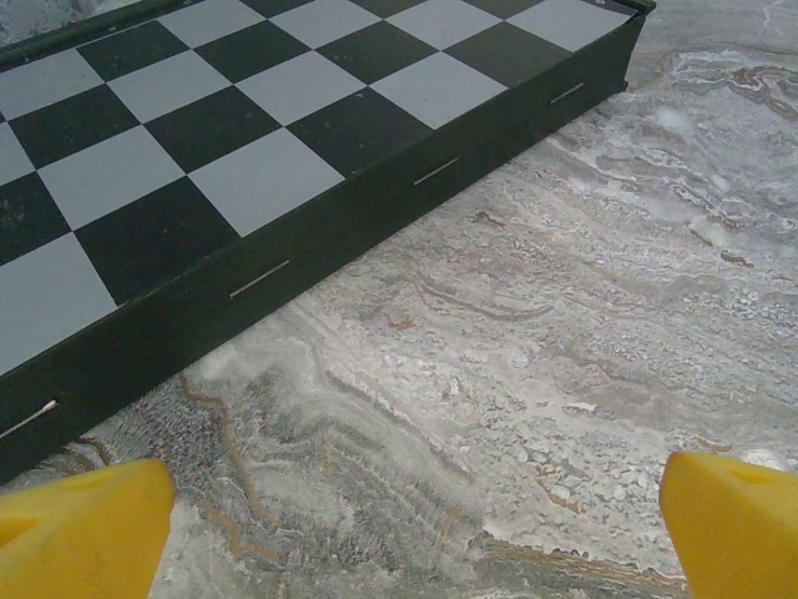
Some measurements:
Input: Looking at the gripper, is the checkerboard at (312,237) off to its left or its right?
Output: Left!
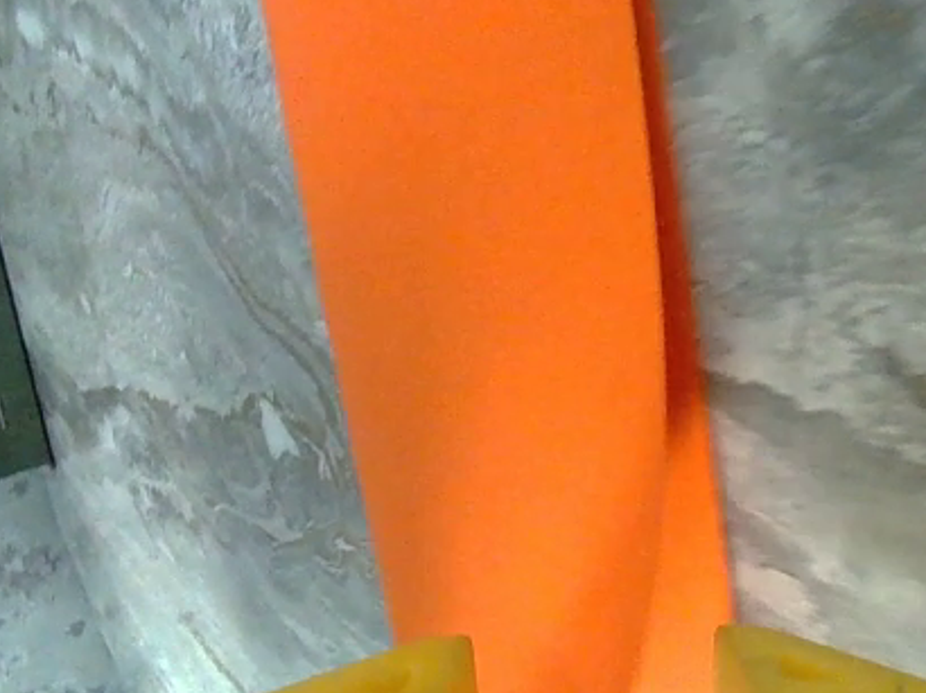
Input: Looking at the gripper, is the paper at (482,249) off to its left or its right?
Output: Left!
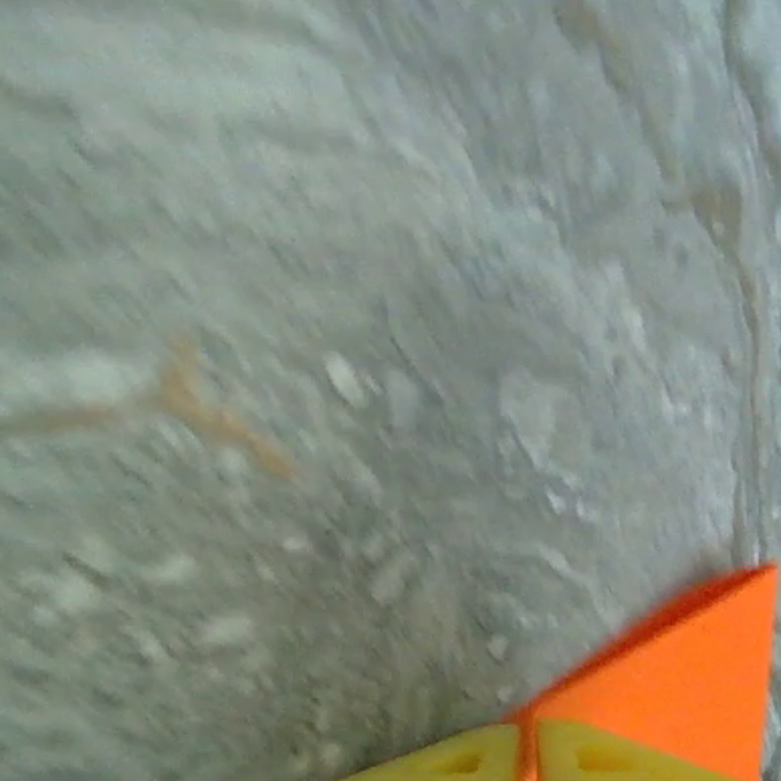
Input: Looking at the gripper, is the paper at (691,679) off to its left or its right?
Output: Right!
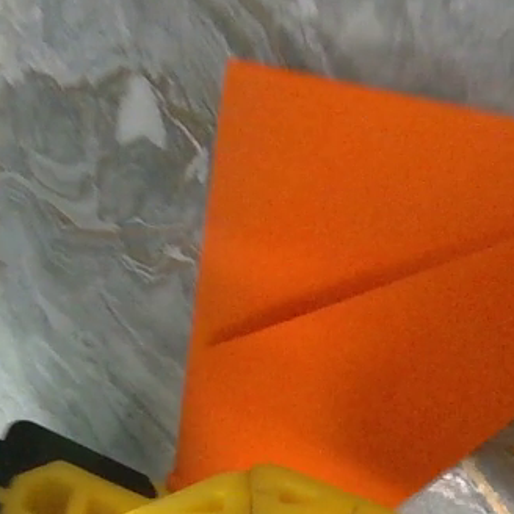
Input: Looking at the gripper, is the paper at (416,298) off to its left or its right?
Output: Right!
